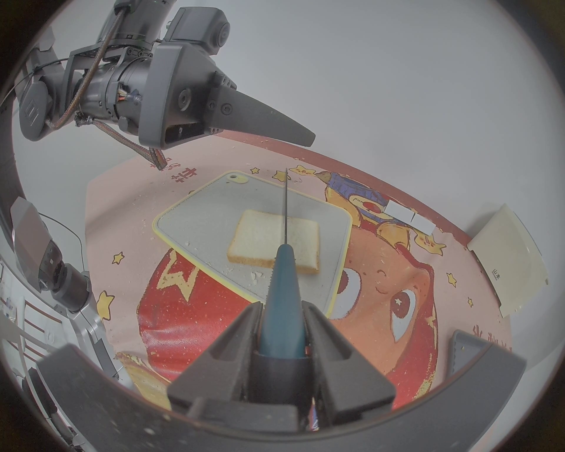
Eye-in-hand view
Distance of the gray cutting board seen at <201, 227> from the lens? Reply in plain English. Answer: Looking through the camera, the gray cutting board seen at <201, 227> is about 19.1 centimetres away.
